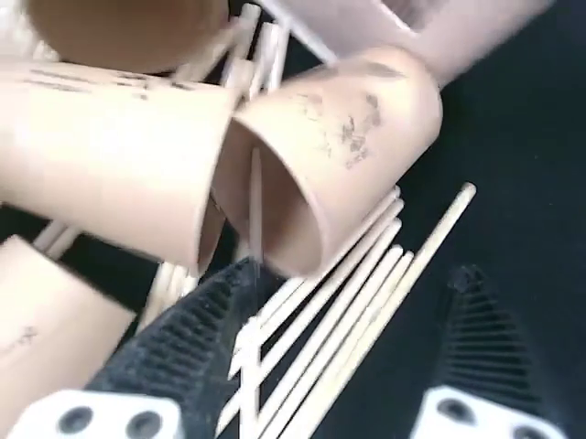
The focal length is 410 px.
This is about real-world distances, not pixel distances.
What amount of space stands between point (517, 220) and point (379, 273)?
3.45 inches

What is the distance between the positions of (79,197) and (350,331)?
134 mm

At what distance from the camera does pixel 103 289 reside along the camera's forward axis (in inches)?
7.24

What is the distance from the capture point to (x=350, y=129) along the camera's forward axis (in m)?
0.141

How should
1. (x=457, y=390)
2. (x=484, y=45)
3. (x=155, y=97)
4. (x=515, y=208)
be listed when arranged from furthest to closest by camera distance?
(x=515, y=208) → (x=484, y=45) → (x=155, y=97) → (x=457, y=390)

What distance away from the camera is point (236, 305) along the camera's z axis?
0.114 meters

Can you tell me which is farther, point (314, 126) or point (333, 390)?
point (333, 390)

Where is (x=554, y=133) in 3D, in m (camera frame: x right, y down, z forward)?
(0.155, -0.046, 0.243)

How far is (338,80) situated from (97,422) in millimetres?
128

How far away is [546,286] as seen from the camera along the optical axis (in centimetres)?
22.8

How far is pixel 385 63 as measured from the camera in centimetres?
16.7

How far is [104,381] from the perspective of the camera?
8.3 centimetres

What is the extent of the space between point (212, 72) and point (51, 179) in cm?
10.5

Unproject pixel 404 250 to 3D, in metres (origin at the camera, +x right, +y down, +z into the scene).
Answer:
(0.060, 0.019, 0.214)

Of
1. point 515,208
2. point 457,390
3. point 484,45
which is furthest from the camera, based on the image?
point 515,208

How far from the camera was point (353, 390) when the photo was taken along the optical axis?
0.198m

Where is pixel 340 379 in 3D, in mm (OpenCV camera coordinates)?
(24, 78, 196)

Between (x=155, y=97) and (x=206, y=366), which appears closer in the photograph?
(x=206, y=366)

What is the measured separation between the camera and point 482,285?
4.30 inches

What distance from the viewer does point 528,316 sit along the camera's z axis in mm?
223

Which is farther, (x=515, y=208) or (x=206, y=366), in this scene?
(x=515, y=208)

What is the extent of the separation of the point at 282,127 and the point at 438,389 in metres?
0.085
